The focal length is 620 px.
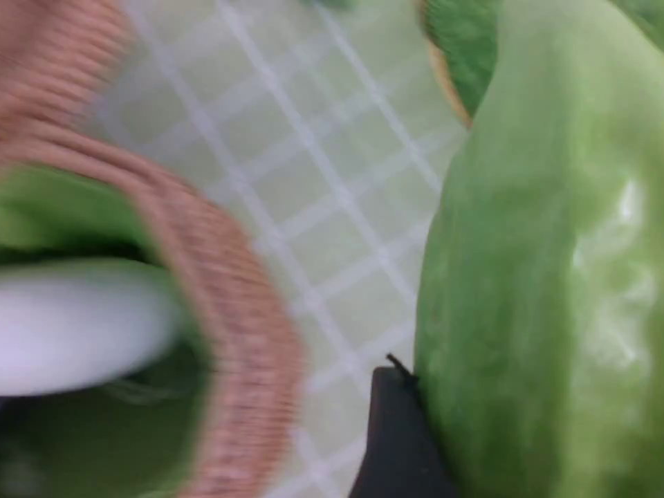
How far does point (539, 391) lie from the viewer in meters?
0.082

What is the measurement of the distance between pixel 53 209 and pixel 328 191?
149 millimetres

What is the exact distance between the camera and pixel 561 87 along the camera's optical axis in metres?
0.086

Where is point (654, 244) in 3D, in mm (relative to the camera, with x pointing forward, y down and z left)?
(80, -1, -40)

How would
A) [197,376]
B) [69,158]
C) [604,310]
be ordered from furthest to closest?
[197,376], [69,158], [604,310]

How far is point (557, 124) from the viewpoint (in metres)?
0.084

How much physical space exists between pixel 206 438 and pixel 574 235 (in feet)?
0.573

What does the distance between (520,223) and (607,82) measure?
0.070ft

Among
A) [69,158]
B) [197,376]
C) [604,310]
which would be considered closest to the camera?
[604,310]

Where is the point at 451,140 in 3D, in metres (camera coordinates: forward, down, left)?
(0.355, -0.061, -0.067)

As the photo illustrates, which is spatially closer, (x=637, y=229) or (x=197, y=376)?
(x=637, y=229)

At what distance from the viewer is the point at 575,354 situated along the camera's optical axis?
79 mm

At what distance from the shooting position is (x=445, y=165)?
0.355 metres

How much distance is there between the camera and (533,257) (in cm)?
8.4

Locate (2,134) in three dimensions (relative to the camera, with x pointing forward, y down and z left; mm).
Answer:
(251, -47, 135)

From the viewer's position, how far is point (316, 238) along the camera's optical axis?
354 millimetres

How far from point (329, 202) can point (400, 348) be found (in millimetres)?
91

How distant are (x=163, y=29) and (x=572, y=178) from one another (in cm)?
35.2

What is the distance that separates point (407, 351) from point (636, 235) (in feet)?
0.870

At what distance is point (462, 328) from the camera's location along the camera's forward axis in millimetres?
92

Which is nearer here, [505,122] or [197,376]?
[505,122]

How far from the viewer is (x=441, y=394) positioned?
0.096m

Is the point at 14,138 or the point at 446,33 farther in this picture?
the point at 446,33
